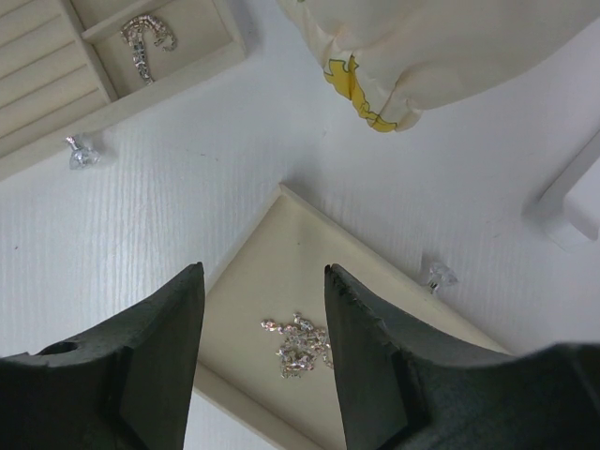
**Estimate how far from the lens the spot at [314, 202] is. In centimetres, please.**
26 centimetres.

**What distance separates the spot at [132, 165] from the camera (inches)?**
10 inches.

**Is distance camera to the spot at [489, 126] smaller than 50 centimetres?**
Yes.

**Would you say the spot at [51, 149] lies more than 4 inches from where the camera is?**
Yes.

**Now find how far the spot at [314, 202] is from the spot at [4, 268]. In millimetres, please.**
208 millimetres.

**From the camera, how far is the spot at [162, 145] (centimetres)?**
25 centimetres.

